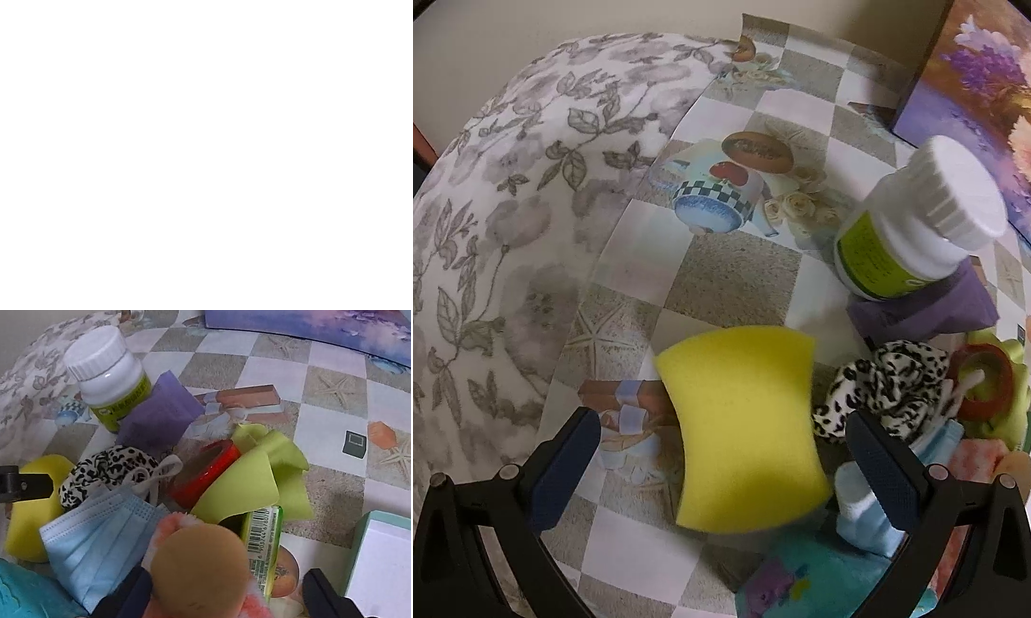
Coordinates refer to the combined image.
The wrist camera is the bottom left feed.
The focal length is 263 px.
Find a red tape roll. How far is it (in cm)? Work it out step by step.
Location: (206, 468)
Edges: (174, 501), (231, 440)
Span in the image = √((231 - 174)² + (501 - 440)²) = 83 px
True span ≈ 5.6 cm
Depth = focal length × true span / span in the image = 263 × 5.6 / 83 = 17.7 cm
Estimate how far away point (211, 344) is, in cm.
28.1
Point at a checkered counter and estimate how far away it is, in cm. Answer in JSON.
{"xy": [330, 400], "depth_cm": 22.6}
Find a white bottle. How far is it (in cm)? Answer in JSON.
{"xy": [110, 379], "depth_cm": 17.0}
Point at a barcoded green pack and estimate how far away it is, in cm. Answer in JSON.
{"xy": [262, 541], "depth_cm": 13.9}
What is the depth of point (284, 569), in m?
0.177
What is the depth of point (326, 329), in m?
0.245
